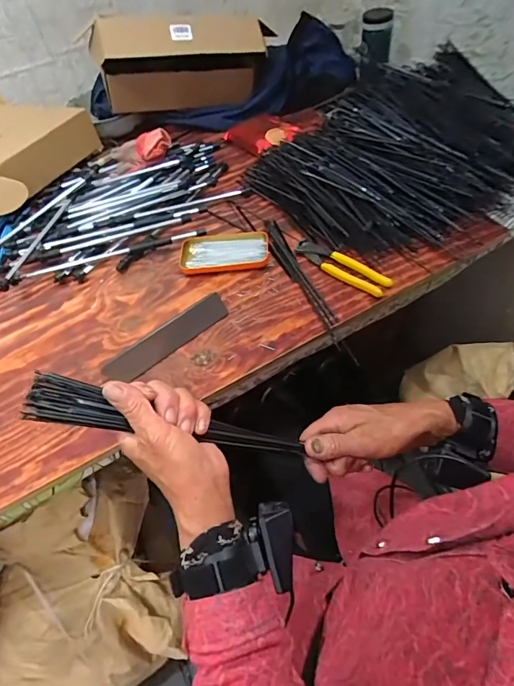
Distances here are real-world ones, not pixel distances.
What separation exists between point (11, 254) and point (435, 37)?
0.985 m

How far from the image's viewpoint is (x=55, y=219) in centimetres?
79.7

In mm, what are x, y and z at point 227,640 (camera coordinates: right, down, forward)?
(-22, 220, 314)

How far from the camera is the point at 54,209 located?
32.62 inches

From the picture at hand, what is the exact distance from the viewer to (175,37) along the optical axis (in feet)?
2.782

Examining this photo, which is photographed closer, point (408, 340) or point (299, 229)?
point (299, 229)

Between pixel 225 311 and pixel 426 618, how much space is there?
47.9 centimetres

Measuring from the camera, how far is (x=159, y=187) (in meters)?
0.828

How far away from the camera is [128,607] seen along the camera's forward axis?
0.778 m

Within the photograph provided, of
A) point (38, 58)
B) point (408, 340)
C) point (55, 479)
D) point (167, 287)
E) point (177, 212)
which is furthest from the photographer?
point (38, 58)

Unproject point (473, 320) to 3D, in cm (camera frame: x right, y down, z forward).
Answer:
(56.4, -5.9, 110.4)

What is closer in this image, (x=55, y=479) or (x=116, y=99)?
(x=55, y=479)

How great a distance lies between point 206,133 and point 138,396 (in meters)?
0.894

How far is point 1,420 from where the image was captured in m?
0.572

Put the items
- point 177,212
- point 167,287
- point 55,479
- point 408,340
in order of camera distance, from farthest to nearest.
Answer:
point 408,340, point 177,212, point 167,287, point 55,479

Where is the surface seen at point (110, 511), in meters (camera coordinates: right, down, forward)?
(-0.285, 0.329, 0.826)

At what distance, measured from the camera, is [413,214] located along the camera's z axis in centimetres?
70.0

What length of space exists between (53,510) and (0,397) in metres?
0.239

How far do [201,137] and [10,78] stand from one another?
3.743 feet

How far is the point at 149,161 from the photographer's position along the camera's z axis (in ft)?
2.806

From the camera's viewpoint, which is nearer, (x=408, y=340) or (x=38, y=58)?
(x=408, y=340)

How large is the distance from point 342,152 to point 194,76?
0.421 m

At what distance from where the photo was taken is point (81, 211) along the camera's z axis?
817 millimetres
